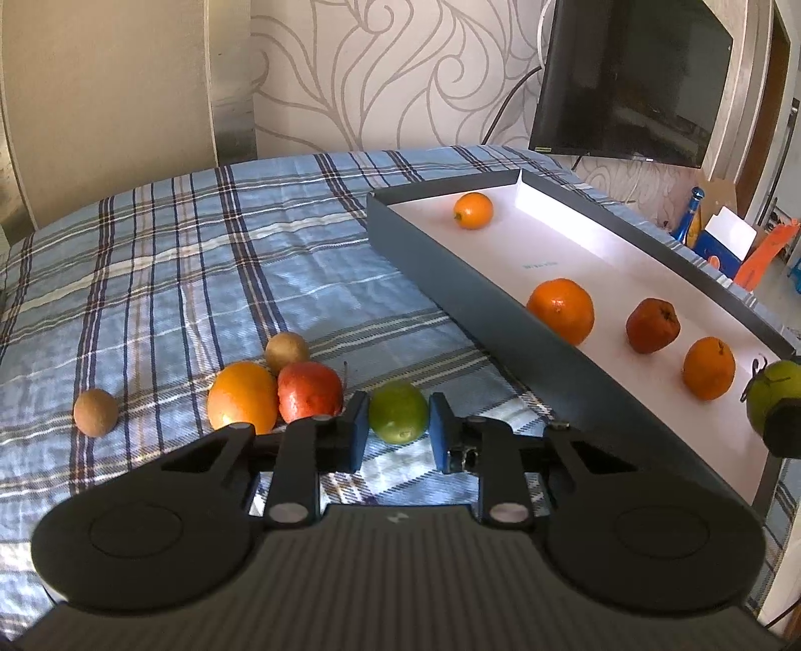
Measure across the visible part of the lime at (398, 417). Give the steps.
True size ≈ 2.7 cm
Opposite edges: (398, 379), (398, 445)
Size in pixels = 445 - 379 = 66 px
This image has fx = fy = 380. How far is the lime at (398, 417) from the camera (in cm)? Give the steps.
Distance from the camera = focal length × true size / size in pixels = 380 × 2.7 / 66 = 15.5 cm
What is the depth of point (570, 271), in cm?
26.9
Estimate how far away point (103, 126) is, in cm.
29.7
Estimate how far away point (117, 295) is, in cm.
21.7
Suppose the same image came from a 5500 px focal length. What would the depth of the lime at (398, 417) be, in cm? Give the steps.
Distance from the camera = focal length × true size / size in pixels = 5500 × 2.7 / 66 = 225.0 cm
